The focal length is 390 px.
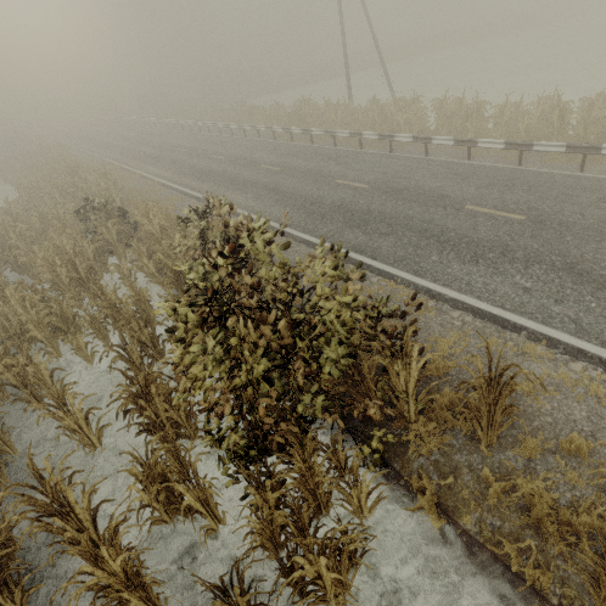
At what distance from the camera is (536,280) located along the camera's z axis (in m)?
7.95

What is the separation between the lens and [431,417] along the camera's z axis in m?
6.01

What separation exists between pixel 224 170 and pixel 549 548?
20.1 m

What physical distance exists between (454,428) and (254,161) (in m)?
18.3

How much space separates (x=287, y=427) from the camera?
5448 mm

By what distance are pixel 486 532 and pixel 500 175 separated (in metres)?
11.4

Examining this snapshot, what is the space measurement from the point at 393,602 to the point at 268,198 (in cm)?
1372

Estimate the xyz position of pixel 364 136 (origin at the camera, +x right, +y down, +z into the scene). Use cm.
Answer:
(293, -779, 1829)

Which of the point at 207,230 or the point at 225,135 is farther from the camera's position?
the point at 225,135

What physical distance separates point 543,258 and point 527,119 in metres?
9.04

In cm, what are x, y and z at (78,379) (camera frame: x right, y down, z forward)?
(-542, 185, 967)

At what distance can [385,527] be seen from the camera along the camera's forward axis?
17.7ft

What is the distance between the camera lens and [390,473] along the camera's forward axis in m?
5.82

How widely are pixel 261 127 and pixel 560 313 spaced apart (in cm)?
2285

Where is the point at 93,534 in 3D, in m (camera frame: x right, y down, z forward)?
(-2.85, 3.17, 5.40)

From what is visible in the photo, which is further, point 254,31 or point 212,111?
point 254,31

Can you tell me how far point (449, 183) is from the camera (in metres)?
13.0

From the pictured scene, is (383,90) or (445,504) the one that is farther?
(383,90)

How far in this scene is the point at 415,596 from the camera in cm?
468

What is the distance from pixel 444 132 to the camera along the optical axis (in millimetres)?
18163

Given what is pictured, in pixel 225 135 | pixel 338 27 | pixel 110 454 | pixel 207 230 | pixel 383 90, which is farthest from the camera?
pixel 338 27

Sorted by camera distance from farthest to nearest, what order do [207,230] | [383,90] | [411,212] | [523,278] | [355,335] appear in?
[383,90] > [411,212] > [207,230] > [523,278] > [355,335]
